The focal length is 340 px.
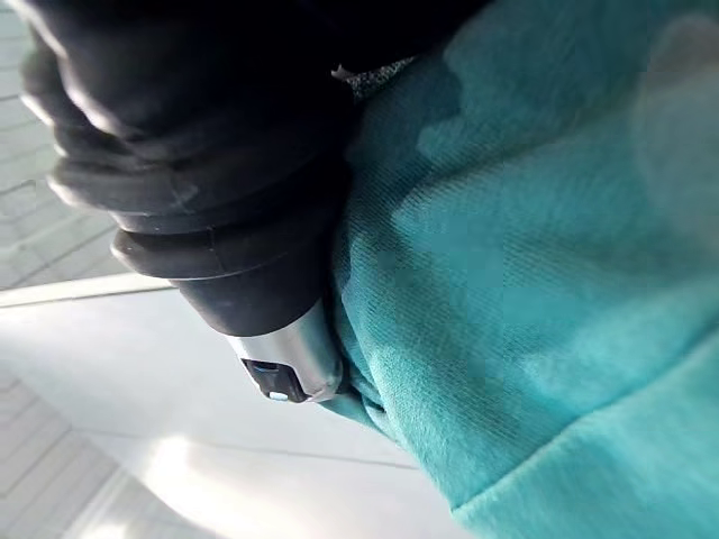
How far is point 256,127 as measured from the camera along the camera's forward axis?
0.052m

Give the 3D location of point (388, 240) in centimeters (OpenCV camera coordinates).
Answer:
(0.7, -0.8, 6.2)

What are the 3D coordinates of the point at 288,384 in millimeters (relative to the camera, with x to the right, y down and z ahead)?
(-15, 24, 79)

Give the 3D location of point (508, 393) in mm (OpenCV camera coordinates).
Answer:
(30, 21, 64)

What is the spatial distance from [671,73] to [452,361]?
56mm

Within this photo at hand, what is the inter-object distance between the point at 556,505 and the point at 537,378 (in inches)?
0.92

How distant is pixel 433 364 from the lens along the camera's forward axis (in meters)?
0.065

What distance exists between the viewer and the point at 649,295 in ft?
0.174

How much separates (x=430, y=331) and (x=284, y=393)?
40 millimetres

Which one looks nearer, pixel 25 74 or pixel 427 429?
pixel 25 74

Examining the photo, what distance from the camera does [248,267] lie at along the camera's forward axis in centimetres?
5.8

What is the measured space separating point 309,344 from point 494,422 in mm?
40

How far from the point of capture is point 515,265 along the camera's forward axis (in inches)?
2.38

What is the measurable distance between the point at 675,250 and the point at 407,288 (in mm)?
41

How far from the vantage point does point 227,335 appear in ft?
0.229

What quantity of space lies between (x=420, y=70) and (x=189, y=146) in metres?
0.040

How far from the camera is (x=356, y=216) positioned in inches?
2.50

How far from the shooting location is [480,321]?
6.3 centimetres

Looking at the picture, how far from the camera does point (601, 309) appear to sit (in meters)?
0.056
